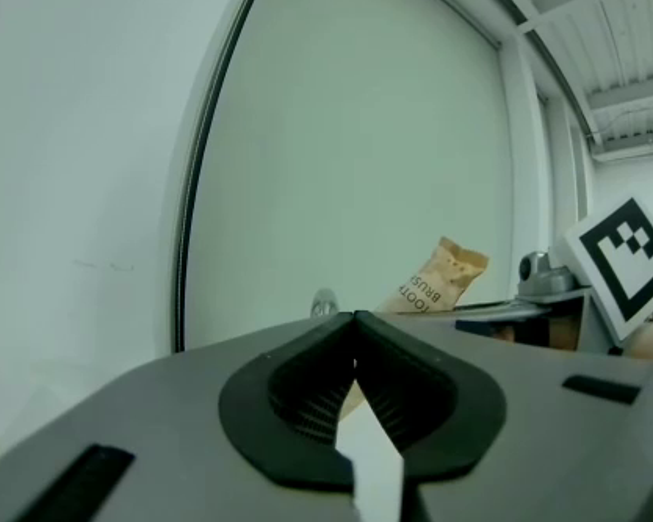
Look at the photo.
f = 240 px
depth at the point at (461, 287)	15.2 centimeters
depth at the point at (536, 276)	12.6 centimeters
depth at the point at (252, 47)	48.0 centimeters
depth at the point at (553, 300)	10.2 centimeters
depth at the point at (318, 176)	61.1 centimeters
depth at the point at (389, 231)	72.6 centimeters
